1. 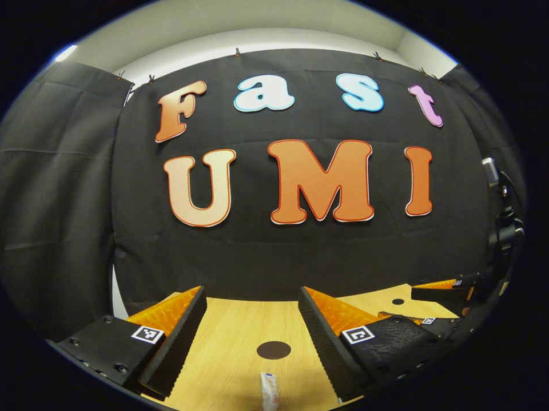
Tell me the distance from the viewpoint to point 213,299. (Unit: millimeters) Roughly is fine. The estimated depth of point 213,299 from the camera is 672 millimetres.
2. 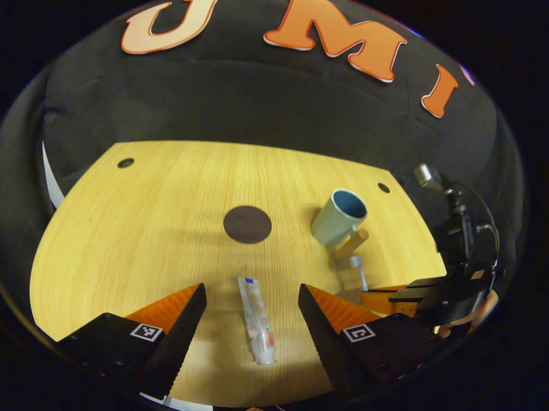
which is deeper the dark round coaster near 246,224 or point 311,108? Of the dark round coaster near 246,224 and point 311,108, the one with the larger depth is point 311,108.
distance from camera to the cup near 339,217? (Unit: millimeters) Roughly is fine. The picture puts the cup near 339,217 at a depth of 274 millimetres.
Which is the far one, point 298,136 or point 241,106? Of point 298,136 and point 241,106, the one sitting further away is point 298,136.
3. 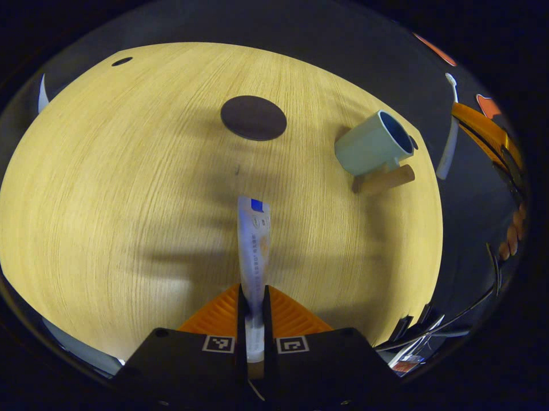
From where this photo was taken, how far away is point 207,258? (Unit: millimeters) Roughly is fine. In camera coordinates, point 207,258 has a depth of 160 millimetres.
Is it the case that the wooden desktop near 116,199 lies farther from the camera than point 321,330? Yes.
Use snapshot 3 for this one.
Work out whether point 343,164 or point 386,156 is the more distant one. Measured from the camera, the farther of point 343,164 and point 386,156 is point 343,164.
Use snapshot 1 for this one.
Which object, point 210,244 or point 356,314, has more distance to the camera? From the camera's viewpoint, the farther of point 210,244 and point 356,314 is point 210,244.
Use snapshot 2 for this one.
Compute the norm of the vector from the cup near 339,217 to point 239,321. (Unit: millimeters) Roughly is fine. In the real scene, the cup near 339,217 and point 239,321 are separated by 230 millimetres, point to point.
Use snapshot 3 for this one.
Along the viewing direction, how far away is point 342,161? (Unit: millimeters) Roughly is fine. Point 342,161 is at a depth of 254 millimetres.
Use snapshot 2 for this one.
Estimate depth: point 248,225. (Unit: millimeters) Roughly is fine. Point 248,225 sits 325 millimetres from the camera.
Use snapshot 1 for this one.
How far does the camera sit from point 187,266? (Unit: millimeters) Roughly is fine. Point 187,266 sits 667 millimetres from the camera.
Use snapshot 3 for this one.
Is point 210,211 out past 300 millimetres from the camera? No.
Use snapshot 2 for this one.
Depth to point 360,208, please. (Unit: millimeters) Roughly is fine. Along the camera's viewing axis, point 360,208 is 295 millimetres out.
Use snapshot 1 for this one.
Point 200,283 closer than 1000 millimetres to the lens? Yes.
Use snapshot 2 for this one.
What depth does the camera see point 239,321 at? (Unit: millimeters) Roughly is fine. The estimated depth of point 239,321 from the camera is 202 millimetres.
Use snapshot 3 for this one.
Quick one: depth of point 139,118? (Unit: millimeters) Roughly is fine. From the look of it, point 139,118 is 163 millimetres from the camera.
